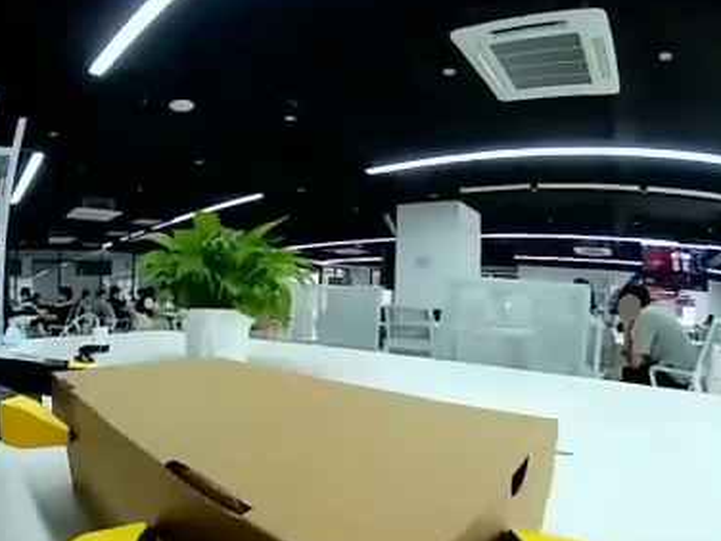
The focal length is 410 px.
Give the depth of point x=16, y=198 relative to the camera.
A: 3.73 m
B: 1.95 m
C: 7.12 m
A
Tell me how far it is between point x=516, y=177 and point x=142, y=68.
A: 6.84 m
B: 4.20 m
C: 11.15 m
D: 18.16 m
B
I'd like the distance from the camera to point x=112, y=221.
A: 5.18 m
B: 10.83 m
A
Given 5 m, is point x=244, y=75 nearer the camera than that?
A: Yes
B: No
A
